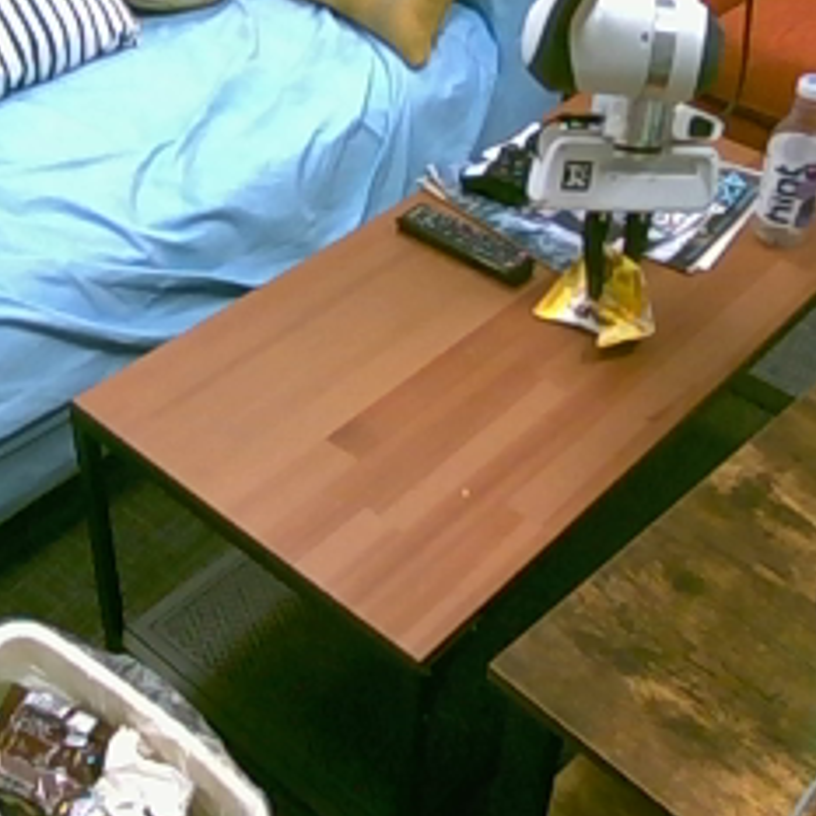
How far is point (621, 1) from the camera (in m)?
1.253
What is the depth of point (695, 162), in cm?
141.1
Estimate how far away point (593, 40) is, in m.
1.234
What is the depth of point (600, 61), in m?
1.243
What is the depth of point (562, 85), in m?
1.263
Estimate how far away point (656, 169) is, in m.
1.401
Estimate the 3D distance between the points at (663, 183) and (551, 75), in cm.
22.2
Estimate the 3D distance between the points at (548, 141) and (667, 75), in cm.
16.0
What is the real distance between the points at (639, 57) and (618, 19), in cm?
3.9
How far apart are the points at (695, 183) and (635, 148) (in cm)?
8.9
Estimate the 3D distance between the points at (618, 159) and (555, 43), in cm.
19.7
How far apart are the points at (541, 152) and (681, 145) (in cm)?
14.2
